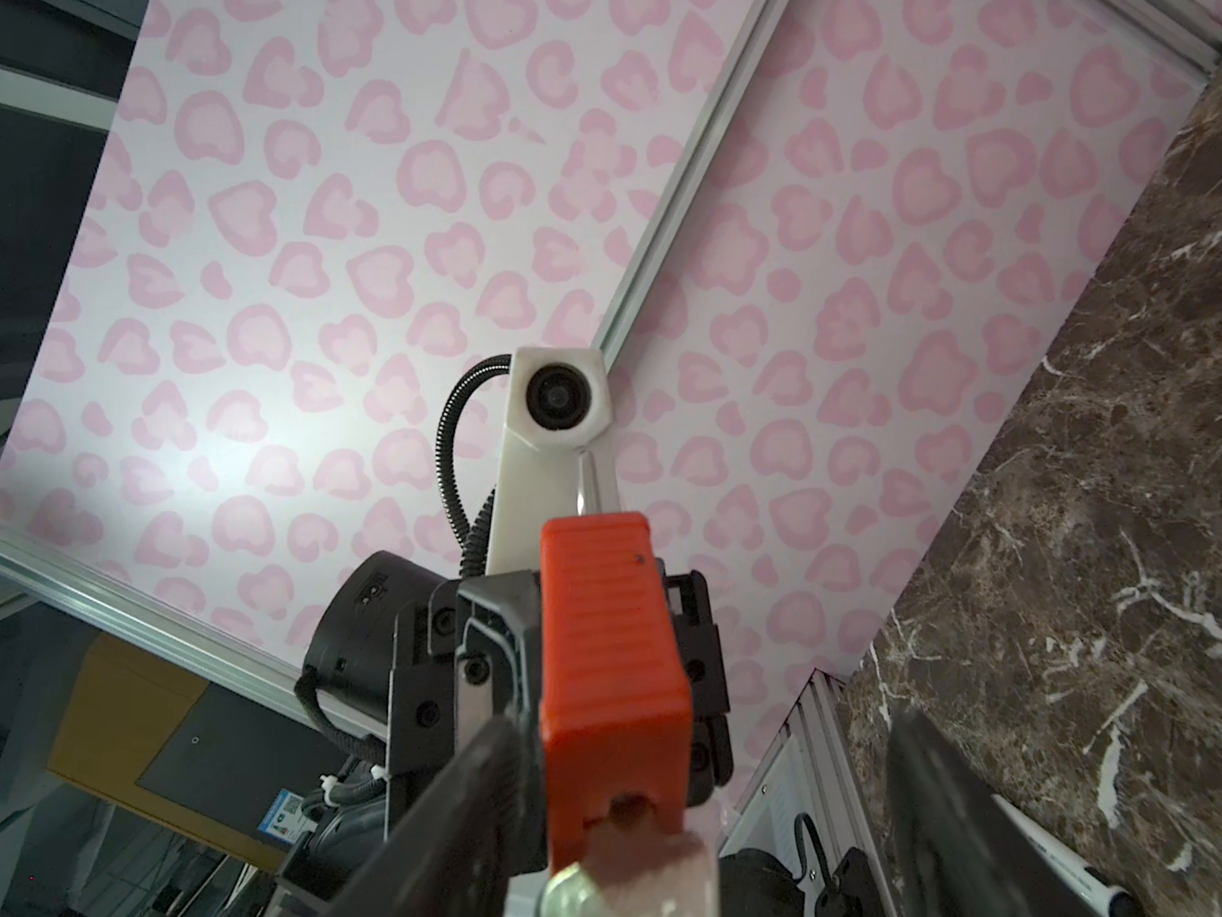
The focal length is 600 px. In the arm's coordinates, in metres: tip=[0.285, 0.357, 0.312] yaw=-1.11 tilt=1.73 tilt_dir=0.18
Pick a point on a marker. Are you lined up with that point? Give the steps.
Marker: pixel (1112, 899)
Going straight down, the gripper lands at: (692, 747)
Gap right in the picture ≈ -0.082 m (measured parallel to the ground, though from here the point appears right of the landing spot)
Gap up in the picture ≈ 0.176 m (measured parallel to the ground, though from here the point appears below the landing spot)
Picture right, in the arm's axes = (cos(yaw), sin(yaw)) = (cos(-1.11), sin(-1.11)) = (0.445, -0.896)
Picture up, in the arm's axes = (-sin(yaw), cos(yaw)) = (0.896, 0.445)
Move = gap right · picture right + gap up · picture up = -0.082 · (0.445, -0.896) + 0.176 · (0.896, 0.445) = (0.121, 0.152) m
Goal = tip + move = (0.285, 0.357) + (0.121, 0.152) = (0.406, 0.509) m
Length of the move = √(0.121² + 0.152²) = 0.194 m
Lined up (within 0.02 m)? 0.194 ≥ 0.02, so no
